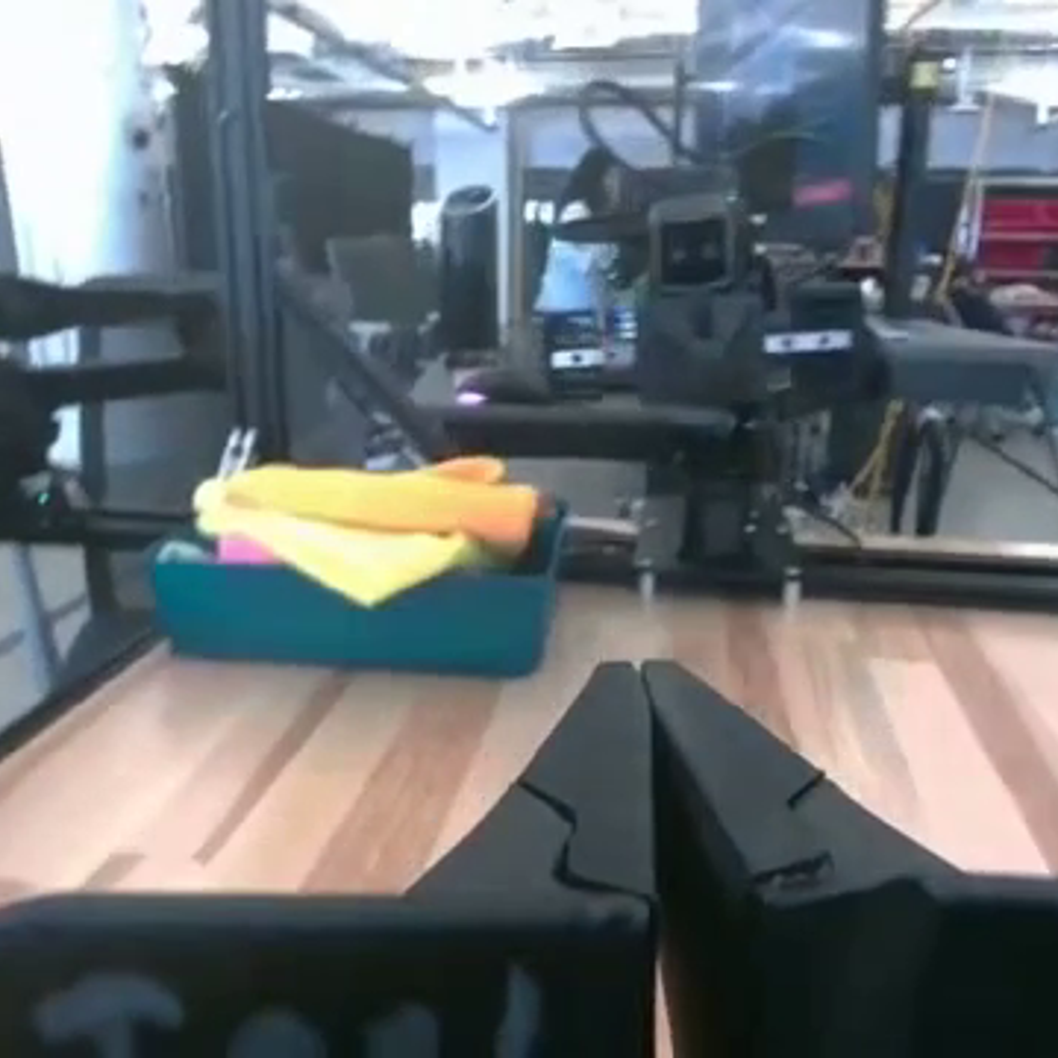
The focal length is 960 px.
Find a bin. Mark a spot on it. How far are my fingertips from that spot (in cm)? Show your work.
Where the fingertips would meet: at (628, 698), depth ≈ 10.9 cm
Bin: at (362, 624), depth ≈ 57.2 cm
Ahead = object depth - fingertip depth = 57.2 - 10.9 = 46.3 cm
Right of the fingertips ≈ -11.4 cm
Down from the fingertips ≈ 3.4 cm
Distance = √(ahead² + right² + down²) = √(46.3² + (-11.4)² + 3.4²) = 47.8 cm
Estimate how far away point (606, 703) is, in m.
0.093
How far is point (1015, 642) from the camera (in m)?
0.639
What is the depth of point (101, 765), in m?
0.475
